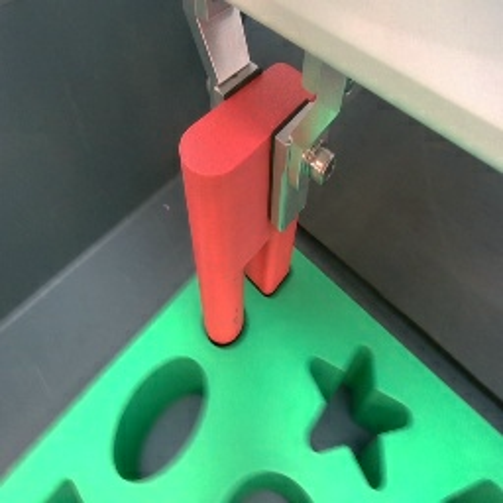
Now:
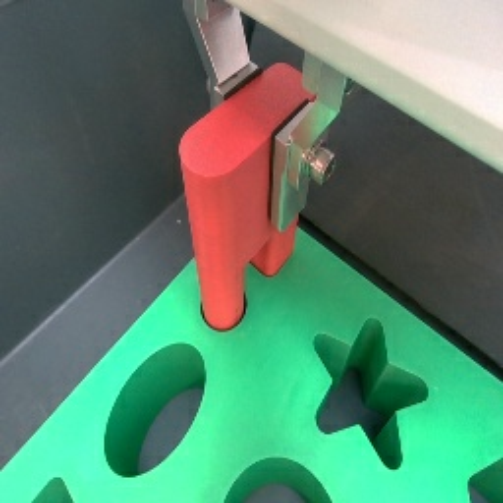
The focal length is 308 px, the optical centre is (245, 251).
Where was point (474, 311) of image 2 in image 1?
[423, 302]
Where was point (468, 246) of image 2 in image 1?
[420, 245]
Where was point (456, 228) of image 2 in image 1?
[412, 229]
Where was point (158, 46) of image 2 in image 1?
[152, 44]
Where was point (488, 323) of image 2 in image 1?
[433, 313]
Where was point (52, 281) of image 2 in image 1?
[49, 255]
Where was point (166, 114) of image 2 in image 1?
[158, 108]
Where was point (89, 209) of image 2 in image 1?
[85, 191]
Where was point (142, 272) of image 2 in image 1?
[132, 251]
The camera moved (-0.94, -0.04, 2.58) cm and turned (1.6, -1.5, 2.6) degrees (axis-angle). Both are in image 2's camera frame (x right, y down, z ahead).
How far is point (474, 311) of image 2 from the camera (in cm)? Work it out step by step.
Match in image 1: (423, 302)
Lens distortion: small, but non-square pixels can throw off triangulation
Depth ≈ 20.0 cm
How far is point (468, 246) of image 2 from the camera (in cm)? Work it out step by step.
Match in image 1: (420, 245)
Lens distortion: small
With the camera's turn undone = (420, 245) rotated by (-1.6, 1.5, -2.6) degrees = (430, 245)
Parallax in x = 430 − 468 = -38 px
Pixels from centre = 430 − 245 = 185 px
Depth = (focal length × move right − pixels from centre × move ahead) ÷ parallax = (308 × (-0.94) − 185 × 2.58) ÷ (-38) = (-289.52 − 477.3) ÷ (-38) = -766.82 ÷ (-38) = 20.2 cm
